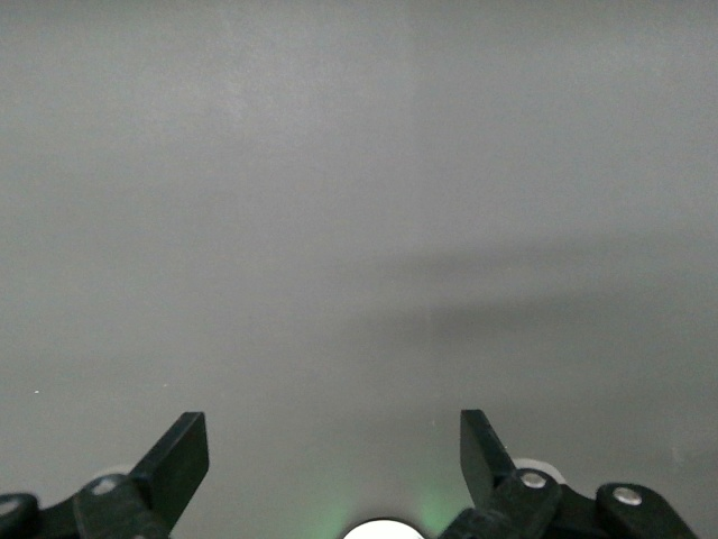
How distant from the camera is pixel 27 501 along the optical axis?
10.3 cm

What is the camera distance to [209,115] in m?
0.521

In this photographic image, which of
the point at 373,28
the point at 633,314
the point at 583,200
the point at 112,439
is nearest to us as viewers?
the point at 373,28

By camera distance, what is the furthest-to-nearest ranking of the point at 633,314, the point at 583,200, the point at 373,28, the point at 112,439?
the point at 112,439 → the point at 633,314 → the point at 583,200 → the point at 373,28

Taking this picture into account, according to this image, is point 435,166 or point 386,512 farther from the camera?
point 386,512

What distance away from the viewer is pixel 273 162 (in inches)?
21.09

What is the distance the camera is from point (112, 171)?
53.9 centimetres

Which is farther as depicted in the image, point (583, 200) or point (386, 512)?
point (386, 512)

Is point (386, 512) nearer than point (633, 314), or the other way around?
point (633, 314)

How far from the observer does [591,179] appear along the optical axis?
0.538 metres

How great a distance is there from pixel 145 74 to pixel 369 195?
30.2 cm

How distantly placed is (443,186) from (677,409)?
1.549ft

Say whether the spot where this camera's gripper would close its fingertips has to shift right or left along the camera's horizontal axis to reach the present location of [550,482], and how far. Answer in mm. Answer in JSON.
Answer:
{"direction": "right", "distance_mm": 56}

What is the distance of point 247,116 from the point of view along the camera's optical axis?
0.522 m

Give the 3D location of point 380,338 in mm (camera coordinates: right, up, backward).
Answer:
(25, -88, -596)

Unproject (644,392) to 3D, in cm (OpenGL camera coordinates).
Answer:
(40.2, -16.8, -61.5)

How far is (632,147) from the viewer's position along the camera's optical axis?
0.529m

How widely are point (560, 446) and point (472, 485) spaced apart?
59.5 centimetres

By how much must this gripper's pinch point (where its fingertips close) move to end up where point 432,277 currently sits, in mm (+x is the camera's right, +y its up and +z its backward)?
(102, 58, -408)

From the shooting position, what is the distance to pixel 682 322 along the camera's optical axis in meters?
0.587

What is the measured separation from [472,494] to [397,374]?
1.582 feet

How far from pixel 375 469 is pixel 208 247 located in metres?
0.405

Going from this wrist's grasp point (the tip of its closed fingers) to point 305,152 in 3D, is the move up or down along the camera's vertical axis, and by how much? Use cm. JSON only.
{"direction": "up", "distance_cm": 21.2}

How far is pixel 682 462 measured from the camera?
645mm

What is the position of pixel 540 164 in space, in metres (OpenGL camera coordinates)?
(0.219, 0.135, -0.534)

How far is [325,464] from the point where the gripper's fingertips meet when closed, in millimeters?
536

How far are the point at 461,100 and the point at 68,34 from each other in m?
0.463
